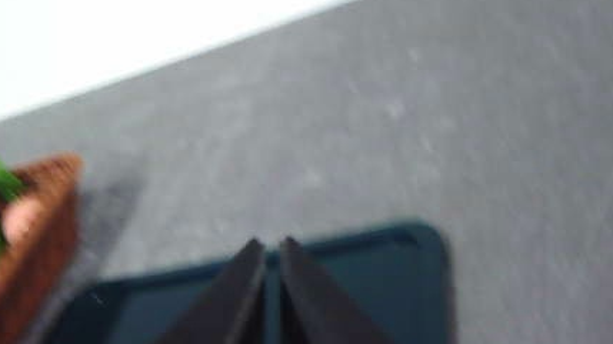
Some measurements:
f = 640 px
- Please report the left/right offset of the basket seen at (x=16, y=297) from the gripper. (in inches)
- Left: 6.8 inches.
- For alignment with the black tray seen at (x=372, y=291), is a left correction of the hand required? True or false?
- False.
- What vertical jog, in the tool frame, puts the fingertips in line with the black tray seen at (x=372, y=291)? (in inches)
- Down: 5.9 inches.
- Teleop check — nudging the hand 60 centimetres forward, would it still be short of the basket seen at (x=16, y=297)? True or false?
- False.
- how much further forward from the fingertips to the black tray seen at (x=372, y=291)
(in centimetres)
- About 18.5 centimetres.
